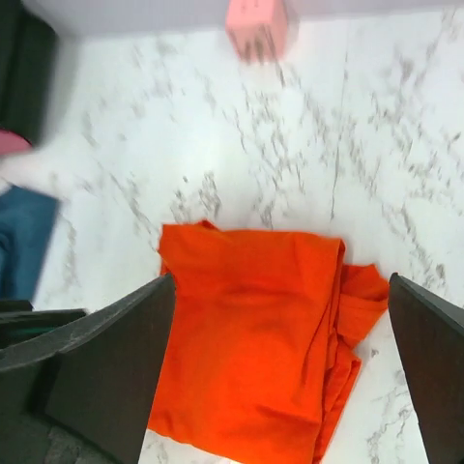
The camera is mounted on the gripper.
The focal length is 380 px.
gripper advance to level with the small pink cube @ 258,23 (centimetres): 38
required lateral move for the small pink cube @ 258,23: left
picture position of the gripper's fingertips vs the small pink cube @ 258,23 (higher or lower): lower
